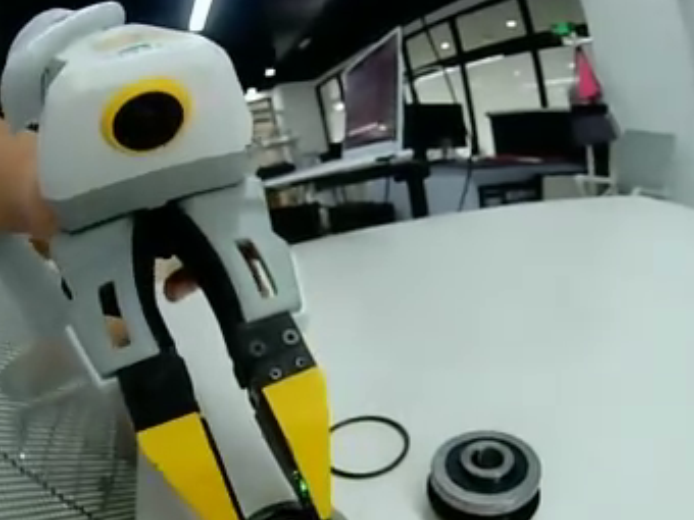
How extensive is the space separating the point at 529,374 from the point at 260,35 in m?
4.09

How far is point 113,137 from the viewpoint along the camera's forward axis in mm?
116

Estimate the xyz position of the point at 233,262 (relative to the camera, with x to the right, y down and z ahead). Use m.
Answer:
(-0.039, 0.000, 0.149)

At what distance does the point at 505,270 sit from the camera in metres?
0.41

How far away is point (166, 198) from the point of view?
0.15 metres

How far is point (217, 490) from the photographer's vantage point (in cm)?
10.6

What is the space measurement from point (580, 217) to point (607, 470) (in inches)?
24.09

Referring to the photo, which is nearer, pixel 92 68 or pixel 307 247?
pixel 92 68

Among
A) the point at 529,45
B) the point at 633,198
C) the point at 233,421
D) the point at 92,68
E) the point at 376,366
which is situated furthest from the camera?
the point at 529,45

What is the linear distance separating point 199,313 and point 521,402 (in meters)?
0.31

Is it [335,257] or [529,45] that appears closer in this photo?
[335,257]

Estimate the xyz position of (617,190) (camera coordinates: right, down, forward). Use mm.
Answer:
(1401, -446, 1936)

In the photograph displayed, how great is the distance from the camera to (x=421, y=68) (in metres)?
3.88

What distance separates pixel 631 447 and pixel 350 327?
0.692 feet

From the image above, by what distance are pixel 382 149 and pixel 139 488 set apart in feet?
2.30

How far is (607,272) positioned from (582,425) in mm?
265

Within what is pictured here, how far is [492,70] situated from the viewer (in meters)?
3.28

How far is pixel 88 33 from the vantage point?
12.3 cm

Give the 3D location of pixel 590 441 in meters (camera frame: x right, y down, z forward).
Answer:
(0.114, 0.074, 0.162)

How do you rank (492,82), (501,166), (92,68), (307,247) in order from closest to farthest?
(92,68) < (307,247) < (501,166) < (492,82)

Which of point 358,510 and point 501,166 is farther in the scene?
point 501,166

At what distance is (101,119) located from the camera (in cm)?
11.1

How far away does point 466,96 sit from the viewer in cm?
359.6
